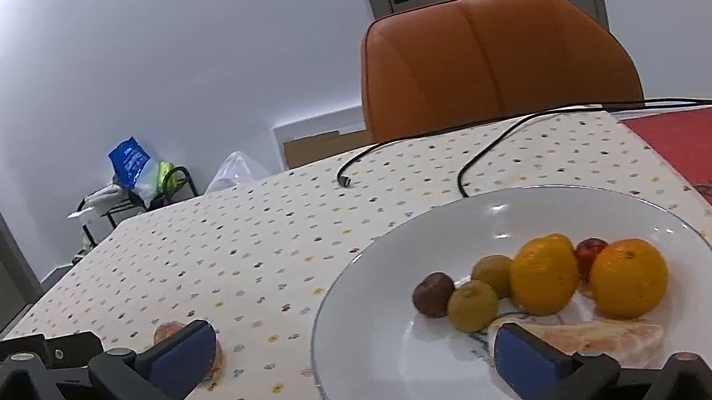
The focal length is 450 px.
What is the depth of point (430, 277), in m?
0.251
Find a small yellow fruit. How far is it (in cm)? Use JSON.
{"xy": [544, 273], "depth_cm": 21.3}
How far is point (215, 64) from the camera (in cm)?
174.5
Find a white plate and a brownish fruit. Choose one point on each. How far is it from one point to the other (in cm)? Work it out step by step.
White plate: pixel (404, 381), depth ≈ 21.4 cm
Brownish fruit: pixel (431, 297), depth ≈ 24.3 cm
Difference in the image plane ≈ 4.2 cm
Depth difference = 24.3 - 21.4 = 2.9 cm
Straight-line distance = √(difference in the image plane² + depth difference²) = √(4.2² + 2.9²) = 5.1 cm
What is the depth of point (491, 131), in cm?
50.7
